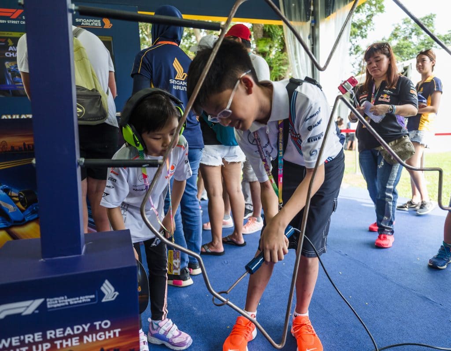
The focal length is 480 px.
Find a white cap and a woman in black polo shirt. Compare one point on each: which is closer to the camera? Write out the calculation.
White cap: at (205, 43), depth ≈ 301.1 cm
Woman in black polo shirt: at (389, 127), depth ≈ 350.6 cm
Depths: 301.1 < 350.6
Closer to the camera: white cap
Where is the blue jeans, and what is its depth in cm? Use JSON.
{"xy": [189, 213], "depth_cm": 303.0}
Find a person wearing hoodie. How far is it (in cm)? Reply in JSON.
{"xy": [174, 81], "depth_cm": 286.2}
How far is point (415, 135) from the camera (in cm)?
437.0
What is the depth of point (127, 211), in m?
2.39
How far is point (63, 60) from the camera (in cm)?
149.1
